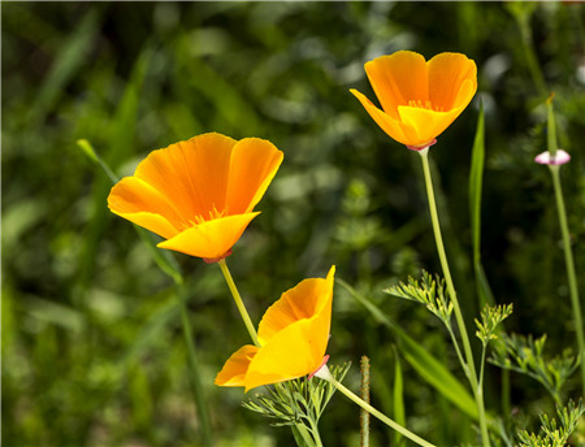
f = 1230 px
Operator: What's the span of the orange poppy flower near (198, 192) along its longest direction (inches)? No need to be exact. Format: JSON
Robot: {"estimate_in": 2}
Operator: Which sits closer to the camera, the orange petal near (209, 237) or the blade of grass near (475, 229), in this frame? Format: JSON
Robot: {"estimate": "orange petal"}
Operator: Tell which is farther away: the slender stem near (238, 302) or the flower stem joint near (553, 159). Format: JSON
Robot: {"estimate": "flower stem joint"}
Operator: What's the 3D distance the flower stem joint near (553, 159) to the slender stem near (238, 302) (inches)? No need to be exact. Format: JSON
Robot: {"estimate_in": 5}
